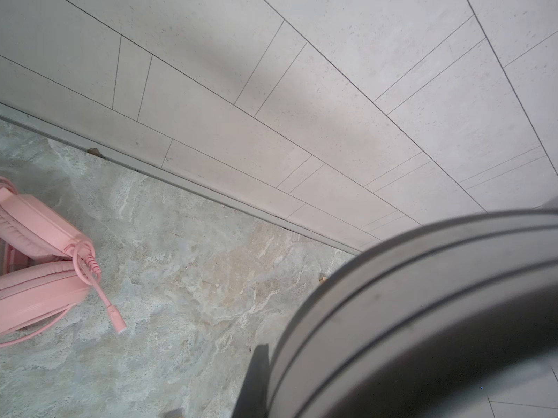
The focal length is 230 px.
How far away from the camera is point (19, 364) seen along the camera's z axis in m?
0.251

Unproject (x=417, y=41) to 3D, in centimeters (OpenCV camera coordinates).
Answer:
(17.2, -19.5, 31.4)

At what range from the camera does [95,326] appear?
30.7 cm

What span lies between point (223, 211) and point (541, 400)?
1.649 ft

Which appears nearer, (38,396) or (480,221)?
(480,221)

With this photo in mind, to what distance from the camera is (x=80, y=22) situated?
28.8 cm

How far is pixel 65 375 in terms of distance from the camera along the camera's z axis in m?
0.269

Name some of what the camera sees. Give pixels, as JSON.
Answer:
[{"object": "pink headphones", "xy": [18, 267]}, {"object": "headband", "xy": [453, 289]}]

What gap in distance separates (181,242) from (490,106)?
55.3 centimetres

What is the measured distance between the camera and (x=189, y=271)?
1.373 ft

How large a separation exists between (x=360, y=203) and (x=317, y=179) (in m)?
0.150

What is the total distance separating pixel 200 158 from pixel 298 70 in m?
0.246

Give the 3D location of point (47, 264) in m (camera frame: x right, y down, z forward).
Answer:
(-0.250, 0.056, 0.237)

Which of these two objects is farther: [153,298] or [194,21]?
[153,298]

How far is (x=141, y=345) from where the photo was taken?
13.00 inches

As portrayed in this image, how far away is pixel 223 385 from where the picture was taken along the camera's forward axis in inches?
14.74

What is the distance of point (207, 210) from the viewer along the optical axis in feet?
1.618

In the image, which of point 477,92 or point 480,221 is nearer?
point 480,221
